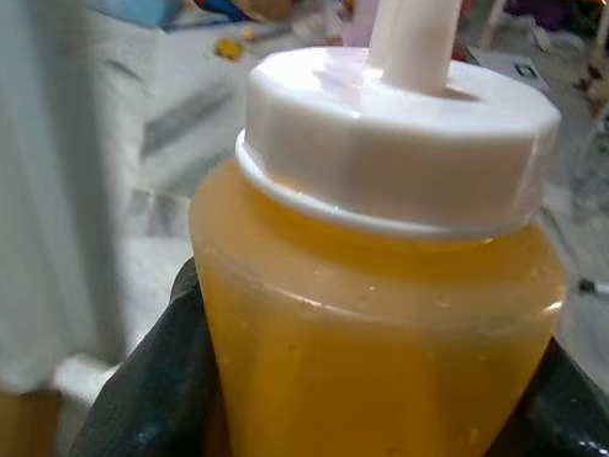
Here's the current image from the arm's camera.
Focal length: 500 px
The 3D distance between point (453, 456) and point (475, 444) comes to 0.003 metres.
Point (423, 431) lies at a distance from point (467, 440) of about 0.007 metres.
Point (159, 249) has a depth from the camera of 0.948 metres.
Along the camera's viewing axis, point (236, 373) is 0.059 metres out.
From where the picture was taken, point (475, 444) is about 0.060 metres away.
